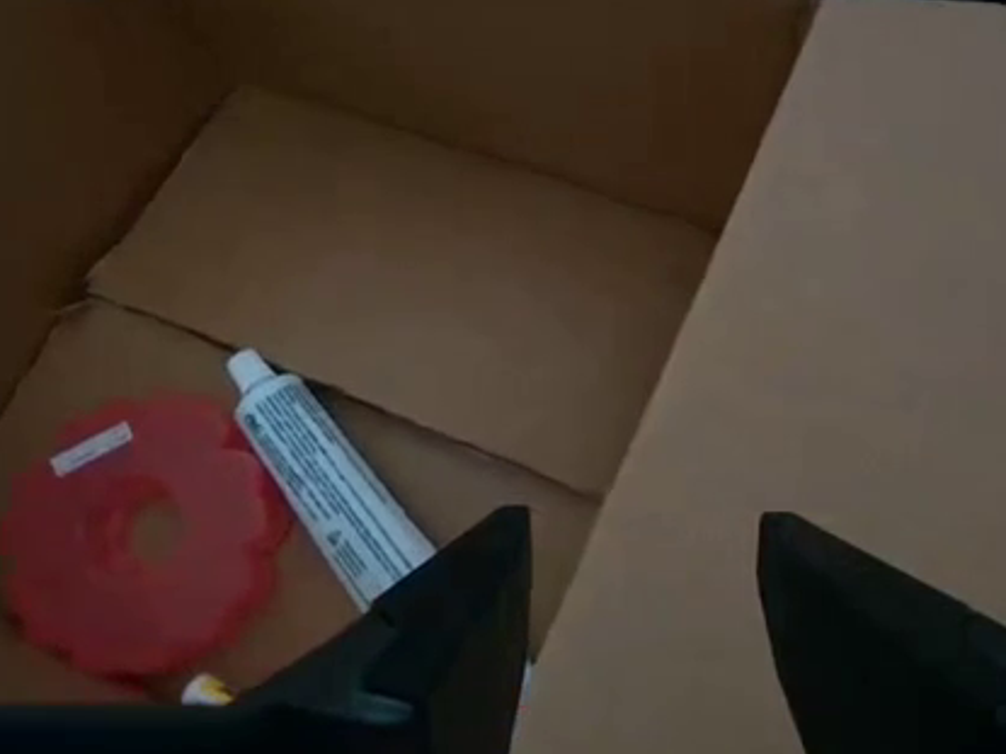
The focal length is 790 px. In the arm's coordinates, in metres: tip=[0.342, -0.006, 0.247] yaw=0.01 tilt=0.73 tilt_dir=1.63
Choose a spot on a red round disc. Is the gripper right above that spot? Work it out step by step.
Red round disc: at (134, 527)
Spot straight below the gripper: (635, 621)
Error right in the image ≈ -0.211 m
Error up in the image ≈ 0.057 m
Image right, in the arm's axes = (cos(yaw), sin(yaw)) = (cos(0.01), sin(0.01)) = (1.000, 0.010)
Image up, in the arm's axes = (-sin(yaw), cos(yaw)) = (-0.010, 1.000)
Move = error right × image right + error up × image up = -0.211 × (1.000, 0.010) + 0.057 × (-0.010, 1.000) = (-0.212, 0.055) m
Target = tip + move = (0.342, -0.006) + (-0.212, 0.055) = (0.130, 0.049) m
Distance to move = √((-0.212)² + 0.055²) = 0.219 m
Lined up (within 0.02 m)? 0.219 ≥ 0.02, so no
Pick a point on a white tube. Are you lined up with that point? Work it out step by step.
White tube: at (316, 476)
Spot straight below the gripper: (635, 621)
Error right in the image ≈ -0.127 m
Error up in the image ≈ 0.075 m
Image right, in the arm's axes = (cos(yaw), sin(yaw)) = (cos(0.01), sin(0.01)) = (1.000, 0.010)
Image up, in the arm's axes = (-sin(yaw), cos(yaw)) = (-0.010, 1.000)
Move = error right × image right + error up × image up = -0.127 × (1.000, 0.010) + 0.075 × (-0.010, 1.000) = (-0.128, 0.074) m
Target = tip + move = (0.342, -0.006) + (-0.128, 0.074) = (0.214, 0.068) m
Distance to move = √((-0.128)² + 0.074²) = 0.148 m
Lined up (within 0.02 m)? 0.148 ≥ 0.02, so no
